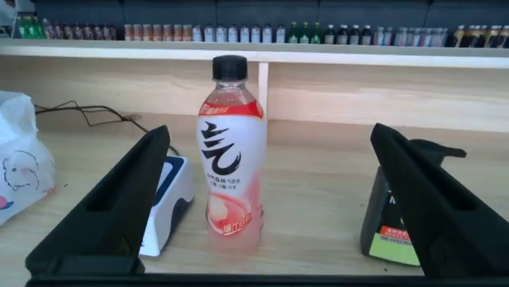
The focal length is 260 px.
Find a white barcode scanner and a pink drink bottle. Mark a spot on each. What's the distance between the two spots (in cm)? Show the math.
White barcode scanner: at (167, 202), depth ~ 29.6 cm
Pink drink bottle: at (231, 159), depth ~ 23.0 cm
Difference across the image ~ 9.5 cm
Depth difference = 29.6 - 23.0 = 6.6 cm
Straight-line distance = sqrt(difference across the image**2 + depth difference**2) = sqrt(9.5**2 + 6.6**2) = 11.6 cm
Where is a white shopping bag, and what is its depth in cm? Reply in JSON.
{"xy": [20, 159], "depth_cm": 35.8}
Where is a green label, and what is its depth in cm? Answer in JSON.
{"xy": [391, 249], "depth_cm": 27.3}
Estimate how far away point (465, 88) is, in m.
0.544
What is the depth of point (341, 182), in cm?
41.6
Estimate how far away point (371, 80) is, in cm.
56.5
